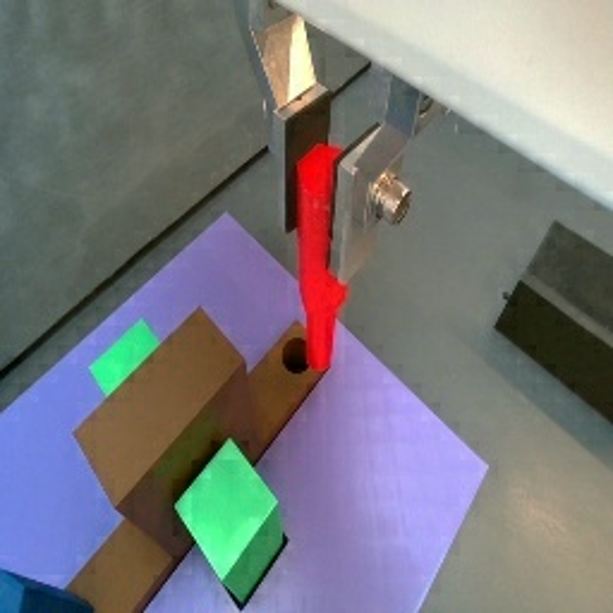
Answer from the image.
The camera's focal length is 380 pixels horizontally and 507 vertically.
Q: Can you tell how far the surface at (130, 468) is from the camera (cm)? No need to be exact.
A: 13 cm
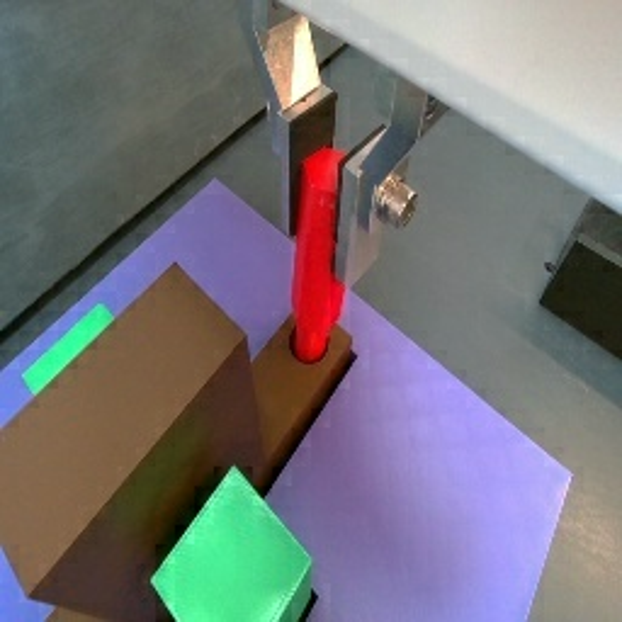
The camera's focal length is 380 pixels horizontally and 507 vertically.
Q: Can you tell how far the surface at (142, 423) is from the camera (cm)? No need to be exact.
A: 9 cm
